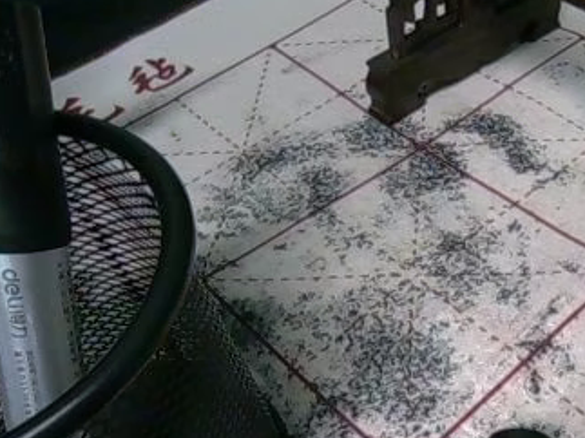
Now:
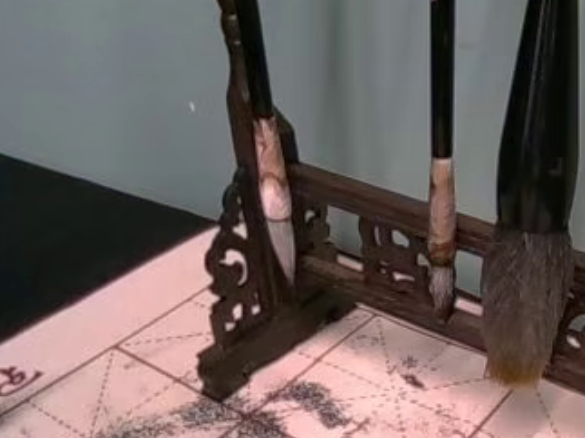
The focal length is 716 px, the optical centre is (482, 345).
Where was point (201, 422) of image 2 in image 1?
[368, 147]
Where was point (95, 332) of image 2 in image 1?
[250, 26]
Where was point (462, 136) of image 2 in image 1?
out of view
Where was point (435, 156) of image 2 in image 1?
out of view
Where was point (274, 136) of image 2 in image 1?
out of view
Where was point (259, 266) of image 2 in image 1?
out of view
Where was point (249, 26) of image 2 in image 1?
out of view
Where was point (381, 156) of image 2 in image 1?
out of view
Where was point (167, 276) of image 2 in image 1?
out of view
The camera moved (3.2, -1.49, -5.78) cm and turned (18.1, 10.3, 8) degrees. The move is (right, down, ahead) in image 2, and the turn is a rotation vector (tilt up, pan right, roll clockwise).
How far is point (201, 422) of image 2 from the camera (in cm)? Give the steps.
In image 1: (368, 147)
Lens distortion: small
With the camera's turn undone = (368, 147) rotated by (-18.1, -10.3, -8) degrees = (225, 401)
Shift in x = 225 − 201 = 24 px
Pixels from centre = 225 − 482 = -257 px
Depth = (focal length × move right − pixels from centre × move ahead) ÷ shift = (716 × 3.2 − (-257) × (-5.78)) ÷ 24 = (2291.2 − 1485.46) ÷ 24 = 805.74 ÷ 24 = 33.6 cm
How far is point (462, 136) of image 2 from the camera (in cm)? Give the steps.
In image 1: out of view, so can't triangulate
Depth by eye ≈ 37.3 cm
